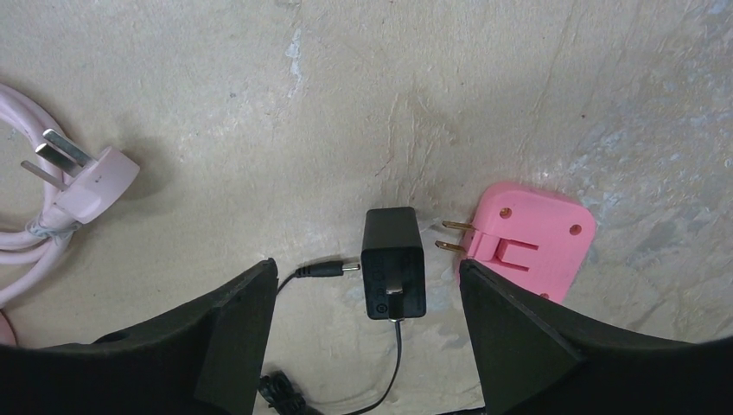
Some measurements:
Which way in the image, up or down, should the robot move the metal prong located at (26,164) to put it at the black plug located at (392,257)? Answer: Down.
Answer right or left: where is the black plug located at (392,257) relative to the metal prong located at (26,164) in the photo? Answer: Right.
